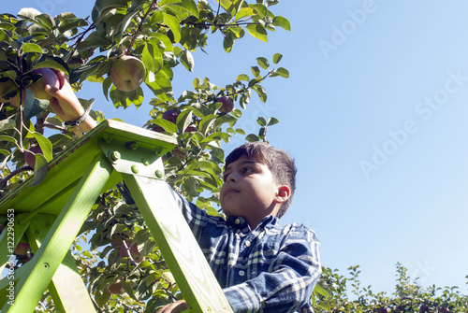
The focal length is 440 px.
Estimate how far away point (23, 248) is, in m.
1.942
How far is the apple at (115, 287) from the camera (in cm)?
219.1
